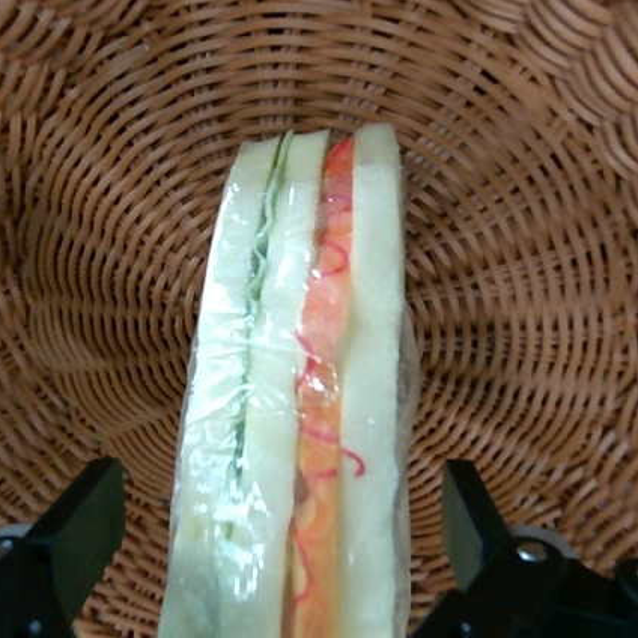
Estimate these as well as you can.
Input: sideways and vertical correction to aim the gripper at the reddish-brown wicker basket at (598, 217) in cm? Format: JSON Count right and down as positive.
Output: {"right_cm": 9.4, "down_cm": -7.0}
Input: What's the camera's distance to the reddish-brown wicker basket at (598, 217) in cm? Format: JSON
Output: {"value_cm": 17.7}
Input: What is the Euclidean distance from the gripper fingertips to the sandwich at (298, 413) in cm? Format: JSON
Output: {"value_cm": 4.0}
